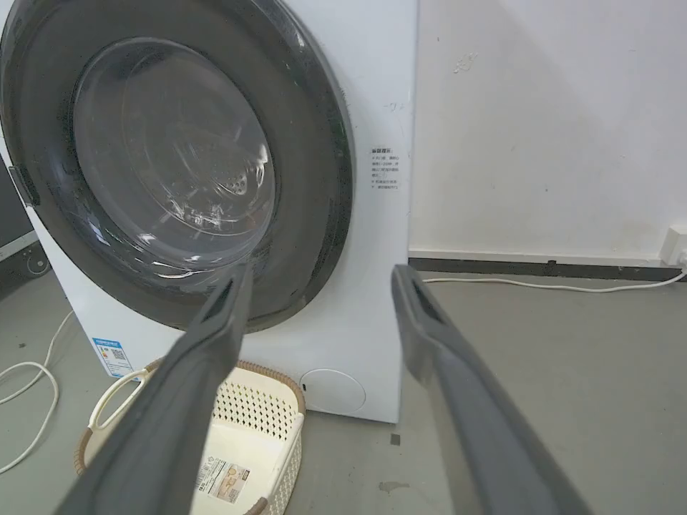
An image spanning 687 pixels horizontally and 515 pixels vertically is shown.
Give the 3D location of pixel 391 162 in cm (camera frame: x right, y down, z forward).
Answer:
(5.0, -10.4, 38.5)

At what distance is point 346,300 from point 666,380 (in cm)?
67.6

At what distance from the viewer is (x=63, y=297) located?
1.029 metres

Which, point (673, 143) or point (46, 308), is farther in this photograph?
point (46, 308)

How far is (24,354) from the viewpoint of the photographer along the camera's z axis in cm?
81.8

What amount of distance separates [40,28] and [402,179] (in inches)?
17.41

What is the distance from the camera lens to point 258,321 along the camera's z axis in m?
0.483

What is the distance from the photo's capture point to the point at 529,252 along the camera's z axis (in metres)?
0.980

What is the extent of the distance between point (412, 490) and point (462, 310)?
0.471 m

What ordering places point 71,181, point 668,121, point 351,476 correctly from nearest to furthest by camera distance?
point 71,181 → point 351,476 → point 668,121

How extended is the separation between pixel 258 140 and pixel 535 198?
0.760m

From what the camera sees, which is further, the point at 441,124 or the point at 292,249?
the point at 441,124

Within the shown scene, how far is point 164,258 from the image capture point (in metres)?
0.516

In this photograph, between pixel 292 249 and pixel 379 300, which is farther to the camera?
pixel 379 300

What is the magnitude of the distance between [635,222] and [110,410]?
4.232 feet

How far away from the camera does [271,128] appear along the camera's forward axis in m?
0.365

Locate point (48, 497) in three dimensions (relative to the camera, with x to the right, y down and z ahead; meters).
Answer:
(-0.486, 0.399, 0.517)

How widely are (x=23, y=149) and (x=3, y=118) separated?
1.78 inches

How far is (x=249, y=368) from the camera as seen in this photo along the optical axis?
0.565m

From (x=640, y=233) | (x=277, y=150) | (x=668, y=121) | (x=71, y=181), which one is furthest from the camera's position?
(x=640, y=233)

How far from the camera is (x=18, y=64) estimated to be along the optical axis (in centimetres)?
37.5

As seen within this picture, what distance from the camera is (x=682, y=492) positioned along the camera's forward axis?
0.526 meters

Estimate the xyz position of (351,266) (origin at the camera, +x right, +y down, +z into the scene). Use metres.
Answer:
(0.010, 0.011, 0.460)
